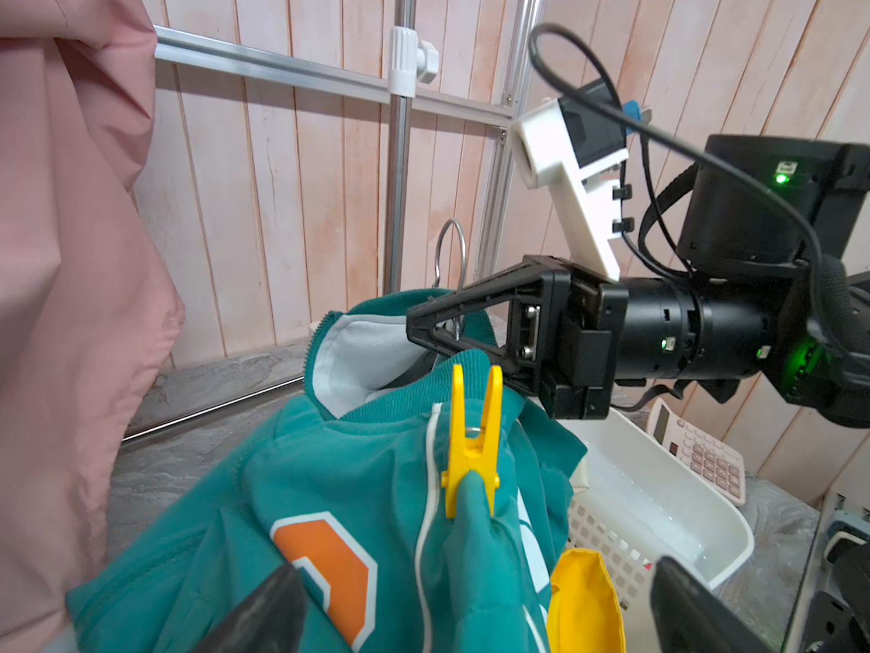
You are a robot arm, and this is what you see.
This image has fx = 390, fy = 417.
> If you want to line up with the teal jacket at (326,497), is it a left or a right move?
Going by the photo, left.
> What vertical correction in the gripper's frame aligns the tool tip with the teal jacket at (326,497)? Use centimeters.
Move 4.6 cm down.
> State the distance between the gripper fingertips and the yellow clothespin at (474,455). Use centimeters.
Close to 4.8 cm.
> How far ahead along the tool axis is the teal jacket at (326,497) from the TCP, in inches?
2.7 in along the approach axis.
